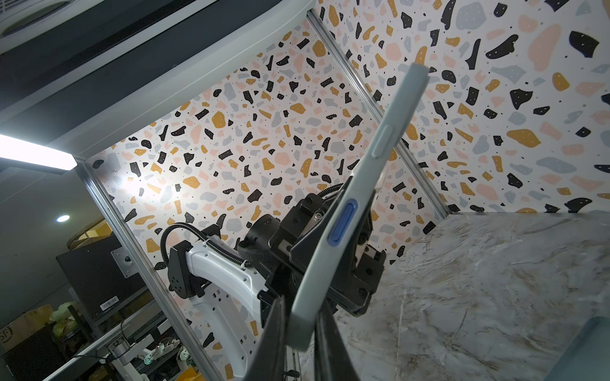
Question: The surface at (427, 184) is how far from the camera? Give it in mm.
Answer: approximately 851mm

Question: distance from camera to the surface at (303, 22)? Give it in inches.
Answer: approximately 35.2in

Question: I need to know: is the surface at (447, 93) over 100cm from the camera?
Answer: nope

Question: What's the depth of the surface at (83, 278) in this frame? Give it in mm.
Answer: approximately 725mm

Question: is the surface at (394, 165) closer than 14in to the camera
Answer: nope

